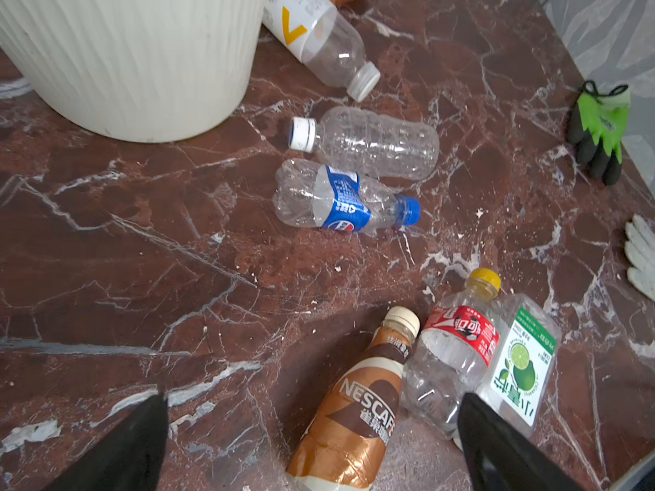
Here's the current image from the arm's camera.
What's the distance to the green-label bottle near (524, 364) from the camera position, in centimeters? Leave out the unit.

31.3

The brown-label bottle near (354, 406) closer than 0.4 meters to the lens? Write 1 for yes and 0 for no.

1

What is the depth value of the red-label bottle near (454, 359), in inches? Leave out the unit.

10.7

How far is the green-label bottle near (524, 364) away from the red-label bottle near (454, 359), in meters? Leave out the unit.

0.096

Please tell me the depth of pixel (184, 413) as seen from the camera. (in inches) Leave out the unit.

9.4

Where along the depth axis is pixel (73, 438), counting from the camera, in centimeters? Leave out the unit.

21.2

